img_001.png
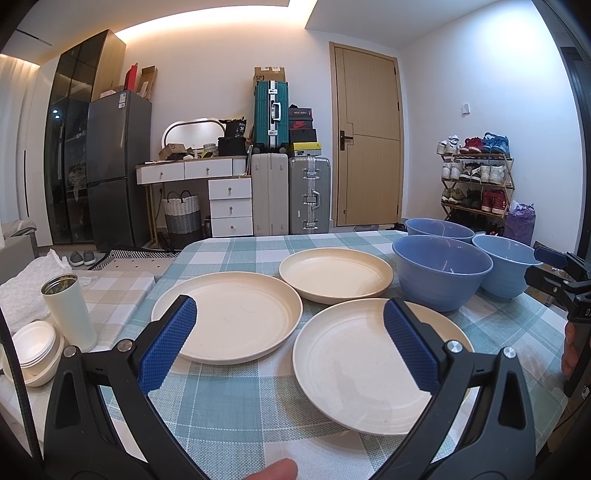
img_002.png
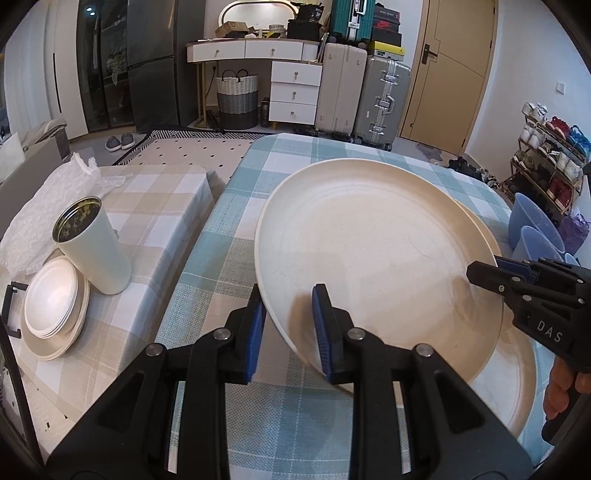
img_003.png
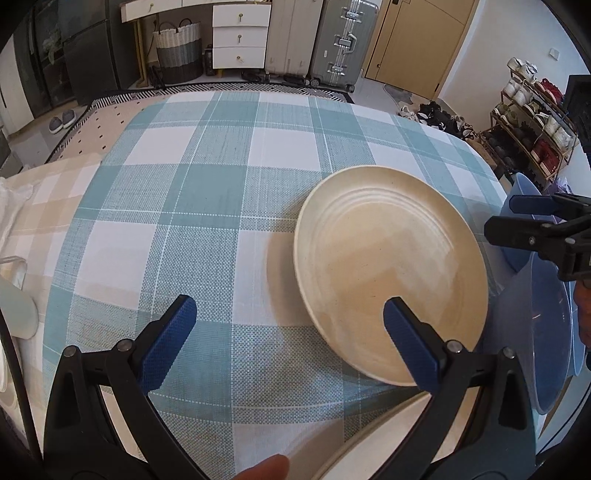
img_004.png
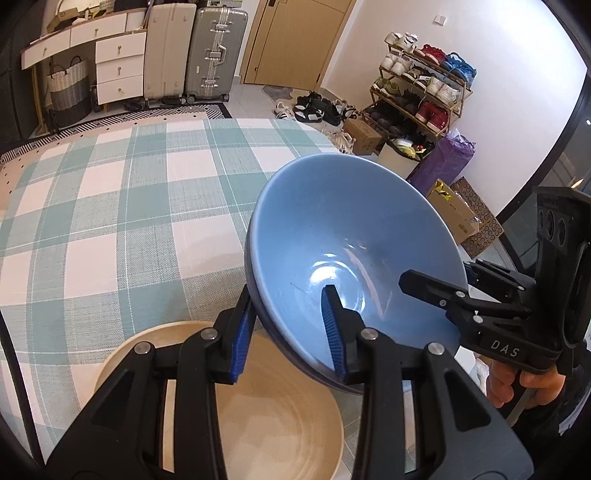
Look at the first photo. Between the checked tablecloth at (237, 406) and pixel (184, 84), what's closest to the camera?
checked tablecloth at (237, 406)
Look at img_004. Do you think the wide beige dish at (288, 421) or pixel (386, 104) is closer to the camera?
wide beige dish at (288, 421)
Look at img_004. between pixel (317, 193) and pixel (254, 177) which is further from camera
pixel (254, 177)
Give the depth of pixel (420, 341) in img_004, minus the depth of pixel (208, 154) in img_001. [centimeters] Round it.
-170
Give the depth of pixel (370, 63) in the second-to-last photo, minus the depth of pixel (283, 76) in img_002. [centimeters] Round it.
26
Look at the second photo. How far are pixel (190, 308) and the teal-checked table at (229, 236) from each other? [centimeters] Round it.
10
